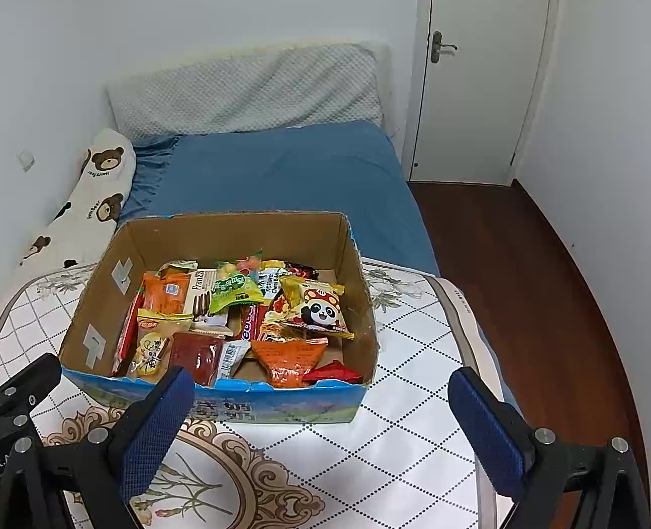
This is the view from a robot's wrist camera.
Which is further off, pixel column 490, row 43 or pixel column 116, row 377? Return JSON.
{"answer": "pixel column 490, row 43"}
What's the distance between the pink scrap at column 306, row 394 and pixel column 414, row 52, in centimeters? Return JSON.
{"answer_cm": null}
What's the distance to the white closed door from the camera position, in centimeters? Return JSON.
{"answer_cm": 132.1}
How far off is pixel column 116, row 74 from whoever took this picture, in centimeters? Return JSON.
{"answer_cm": 122.1}
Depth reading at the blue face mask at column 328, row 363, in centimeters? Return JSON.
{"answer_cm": null}
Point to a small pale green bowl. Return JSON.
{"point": null}
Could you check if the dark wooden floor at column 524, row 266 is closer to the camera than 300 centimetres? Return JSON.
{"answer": true}
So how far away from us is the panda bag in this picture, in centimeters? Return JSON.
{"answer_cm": 35.6}
